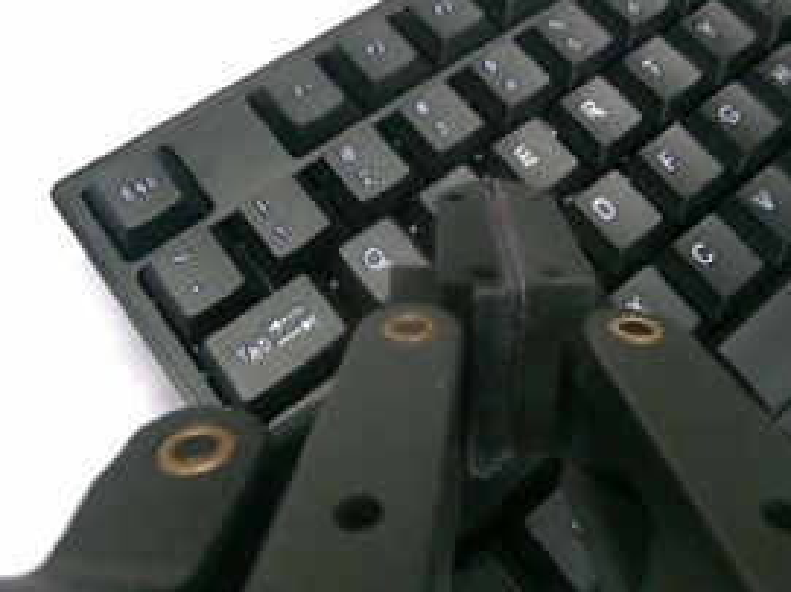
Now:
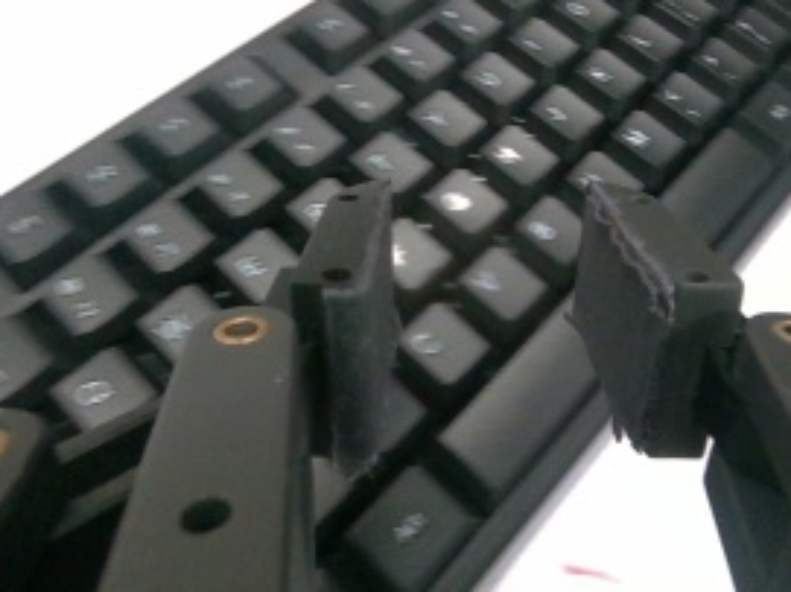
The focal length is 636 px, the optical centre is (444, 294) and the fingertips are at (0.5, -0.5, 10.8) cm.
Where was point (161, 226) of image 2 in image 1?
[433, 106]
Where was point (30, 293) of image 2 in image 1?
[306, 157]
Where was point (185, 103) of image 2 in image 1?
out of view
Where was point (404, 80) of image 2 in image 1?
out of view
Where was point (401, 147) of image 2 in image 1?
[672, 53]
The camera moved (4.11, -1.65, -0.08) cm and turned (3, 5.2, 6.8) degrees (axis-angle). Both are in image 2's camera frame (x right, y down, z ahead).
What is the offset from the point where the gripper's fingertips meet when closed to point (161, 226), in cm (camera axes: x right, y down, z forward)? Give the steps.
In image 1: (433, 106)
Lens distortion: small
Without the rotation = (433, 106) rotated by (-3, -5.2, -6.8) degrees = (356, 146)
Disparity in x = 356 − 161 = 195 px
Pixels from centre = 356 − 444 = -88 px
Depth = (focal length × move right − pixels from centre × move ahead) ÷ disparity = (636 × 4.11 − (-88) × (-0.08)) ÷ 195 = (2613.96 − 7.04) ÷ 195 = 2606.92 ÷ 195 = 13.4 cm
Right of the camera = (x − centre x) × depth ÷ focal length = (161 − 444) × 13.4 ÷ 636 = -6.0 cm
Down from the camera = (y − centre y) × depth ÷ focal length = (226 − 294) × 13.4 ÷ 636 = -1.4 cm
From the fingertips = (right, down, depth) − fingertips = (-6.0, -1.4, 13.4) − (0.5, -0.5, 10.8) = (-6.5, -0.9, 2.6) cm
Would closing now pinch that exact spot? no
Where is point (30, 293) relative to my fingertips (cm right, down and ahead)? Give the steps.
In image 1: (306, 157)
Lens distortion: small
Without the rotation = (306, 157) rotated by (-3, -5.2, -6.8) degrees = (232, 209)
Disparity in x = 232 − 30 = 202 px
Pixels from centre = 232 − 444 = -212 px
Depth = (focal length × move right − pixels from centre × move ahead) ÷ disparity = (636 × 4.11 − (-212) × (-0.08)) ÷ 202 = (2613.96 − 16.96) ÷ 202 = 2597 ÷ 202 = 12.9 cm
Right of the camera = (x − centre x) × depth ÷ focal length = (30 − 444) × 12.9 ÷ 636 = -8.4 cm
Down from the camera = (y − centre y) × depth ÷ focal length = (293 − 294) × 12.9 ÷ 636 = 0.0 cm
From the fingertips = (right, down, depth) − fingertips = (-8.4, 0.0, 12.9) − (0.5, -0.5, 10.8) = (-8.9, 0.5, 2.1) cm
Would closing now pinch that exact spot? no
